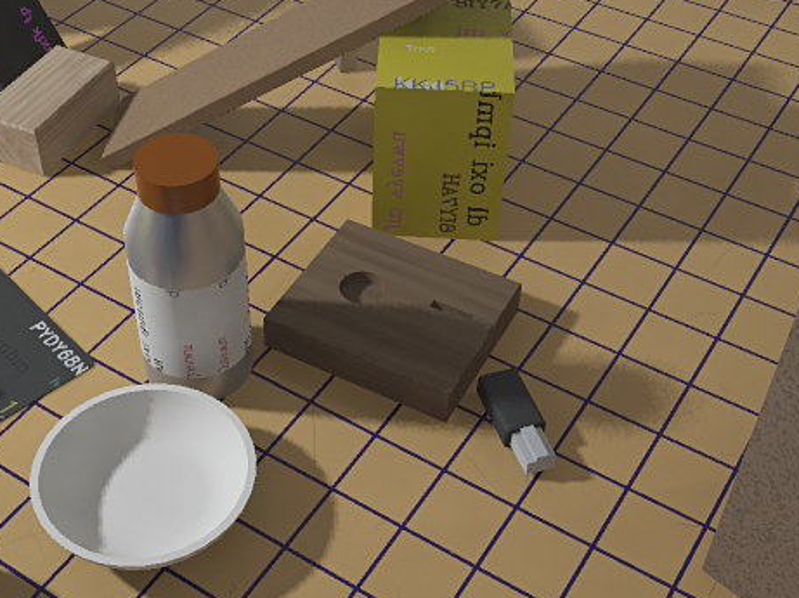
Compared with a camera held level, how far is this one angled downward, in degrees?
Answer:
Approximately 45°
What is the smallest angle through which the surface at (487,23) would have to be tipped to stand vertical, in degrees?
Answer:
Approximately 90°
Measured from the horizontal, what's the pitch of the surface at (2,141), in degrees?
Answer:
Approximately 90°
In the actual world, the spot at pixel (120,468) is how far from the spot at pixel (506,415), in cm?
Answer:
Approximately 14.8 centimetres
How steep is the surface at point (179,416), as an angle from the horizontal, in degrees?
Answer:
Approximately 50°
